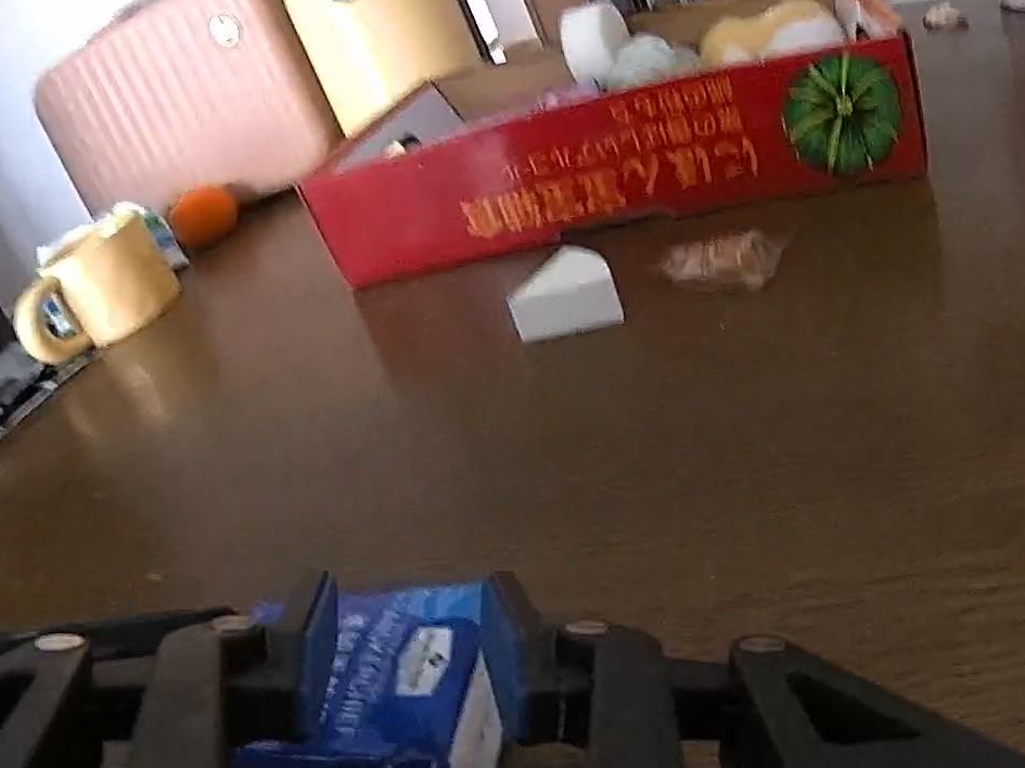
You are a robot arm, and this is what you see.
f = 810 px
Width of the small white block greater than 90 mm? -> no
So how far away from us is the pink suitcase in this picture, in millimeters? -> 716 mm
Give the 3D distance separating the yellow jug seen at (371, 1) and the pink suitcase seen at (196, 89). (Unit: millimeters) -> 214 mm
